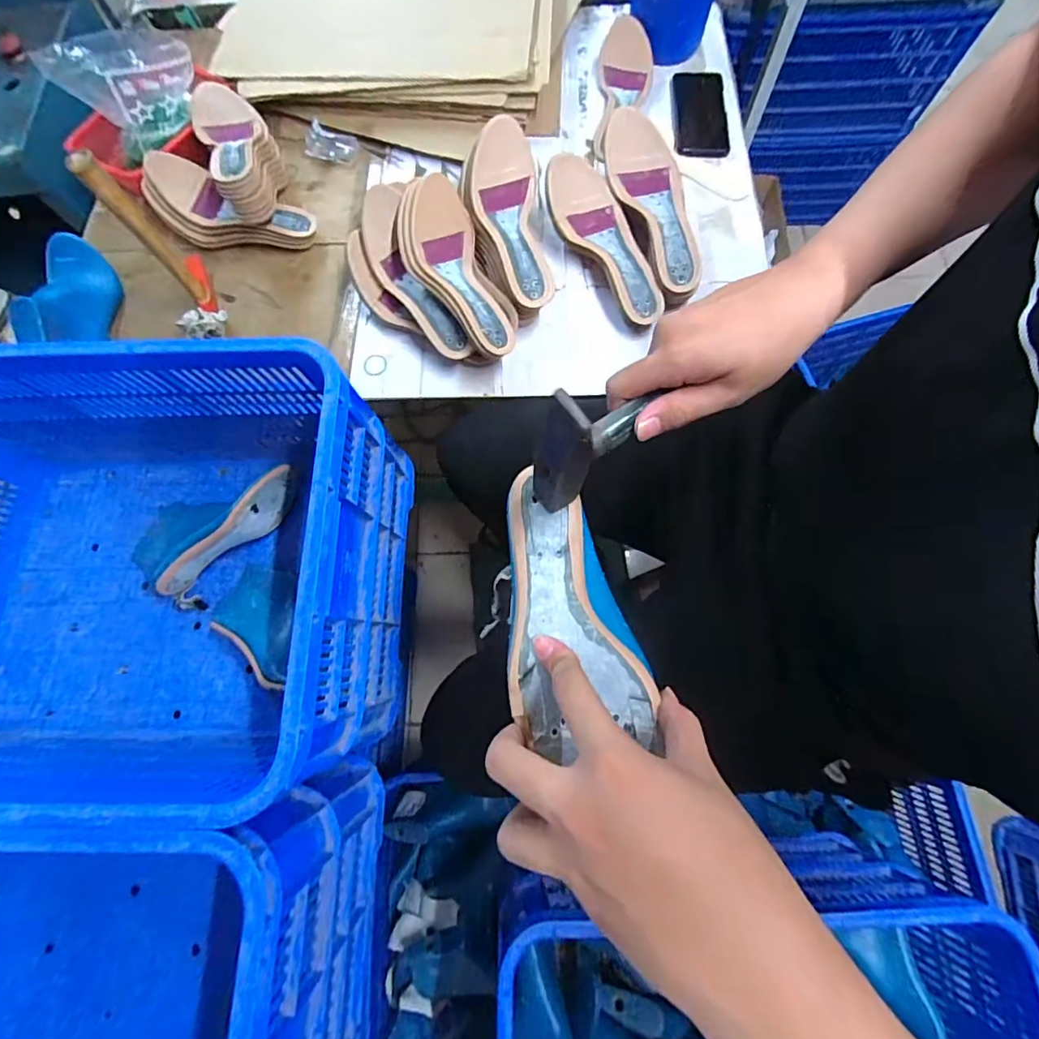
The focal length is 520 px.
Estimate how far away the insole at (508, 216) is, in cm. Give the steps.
Opposite edges: (494, 117), (526, 317)
True size: about 25.1 cm
Size in the image = sqrt((526 - 494)^2 + (317 - 117)^2) = 203 px
Distance from the camera = focal length * true size / size in the image = 520 * 25.1 / 203 = 64.3 cm
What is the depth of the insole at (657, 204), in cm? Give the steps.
Opposite edges: (612, 111), (698, 285)
True size: about 24.2 cm
Size in the image = sqrt((698 - 612)^2 + (285 - 111)^2) = 194 px
Distance from the camera = focal length * true size / size in the image = 520 * 24.2 / 194 = 64.9 cm
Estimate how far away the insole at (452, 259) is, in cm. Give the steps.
Opposite edges: (412, 183), (493, 360)
True size: about 23.7 cm
Size in the image = sqrt((493 - 412)^2 + (360 - 183)^2) = 195 px
Distance from the camera = focal length * true size / size in the image = 520 * 23.7 / 195 = 63.2 cm
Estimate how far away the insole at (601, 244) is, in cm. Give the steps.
Opposite edges: (552, 156), (649, 327)
True size: about 24.7 cm
Size in the image = sqrt((649 - 552)^2 + (327 - 156)^2) = 197 px
Distance from the camera = focal length * true size / size in the image = 520 * 24.7 / 197 = 65.2 cm
